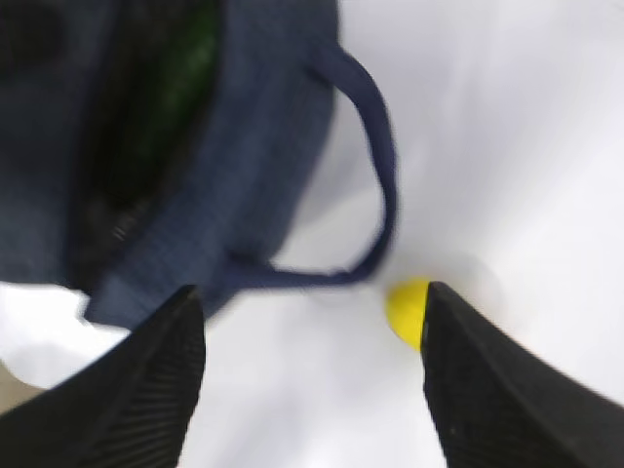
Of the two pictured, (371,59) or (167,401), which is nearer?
(167,401)

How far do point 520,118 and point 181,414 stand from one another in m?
0.305

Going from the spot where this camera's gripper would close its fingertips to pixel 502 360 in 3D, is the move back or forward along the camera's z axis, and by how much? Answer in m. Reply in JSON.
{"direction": "back", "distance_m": 0.038}

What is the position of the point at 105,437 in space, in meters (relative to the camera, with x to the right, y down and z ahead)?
(-0.028, 0.030, 0.066)

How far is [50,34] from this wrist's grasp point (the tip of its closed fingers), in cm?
18.6

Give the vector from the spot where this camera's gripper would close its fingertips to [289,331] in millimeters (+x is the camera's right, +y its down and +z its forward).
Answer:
(-18, 64, 246)

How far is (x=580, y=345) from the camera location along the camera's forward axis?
1.006 feet

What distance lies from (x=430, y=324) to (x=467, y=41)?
0.296 metres

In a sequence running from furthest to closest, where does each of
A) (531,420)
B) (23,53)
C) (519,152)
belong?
(519,152), (23,53), (531,420)

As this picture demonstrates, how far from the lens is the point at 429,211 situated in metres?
0.343

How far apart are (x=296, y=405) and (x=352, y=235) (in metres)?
0.134

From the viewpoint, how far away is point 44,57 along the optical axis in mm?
218

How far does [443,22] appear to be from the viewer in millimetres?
355

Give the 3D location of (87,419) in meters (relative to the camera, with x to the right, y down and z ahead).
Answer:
(-0.031, 0.028, 0.066)

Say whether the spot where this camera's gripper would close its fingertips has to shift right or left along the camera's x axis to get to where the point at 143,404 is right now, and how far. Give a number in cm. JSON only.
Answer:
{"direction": "left", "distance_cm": 2.7}

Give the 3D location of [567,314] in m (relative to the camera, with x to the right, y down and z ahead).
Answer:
(0.163, 0.063, 0.310)

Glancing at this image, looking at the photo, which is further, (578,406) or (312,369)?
(312,369)

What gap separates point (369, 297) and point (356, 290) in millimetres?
11

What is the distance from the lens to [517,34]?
33.8 cm

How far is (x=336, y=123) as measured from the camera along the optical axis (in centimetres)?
36.9

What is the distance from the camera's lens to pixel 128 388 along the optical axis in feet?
0.245

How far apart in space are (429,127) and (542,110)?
0.245 feet

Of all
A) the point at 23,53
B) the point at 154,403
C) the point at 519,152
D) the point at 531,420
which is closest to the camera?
the point at 531,420

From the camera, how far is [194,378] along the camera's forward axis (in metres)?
0.110

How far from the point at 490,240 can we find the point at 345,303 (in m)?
0.112

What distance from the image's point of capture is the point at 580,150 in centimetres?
31.7
